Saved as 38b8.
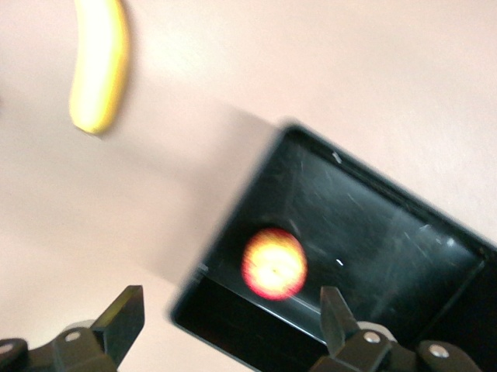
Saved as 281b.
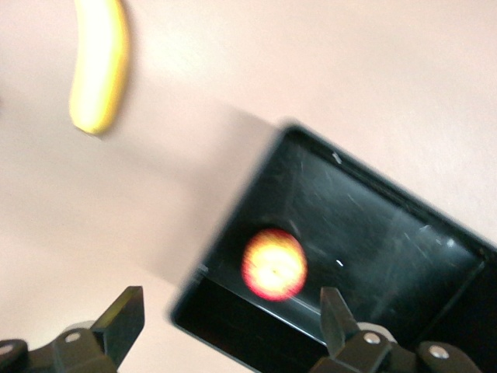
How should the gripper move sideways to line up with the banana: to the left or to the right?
Left.

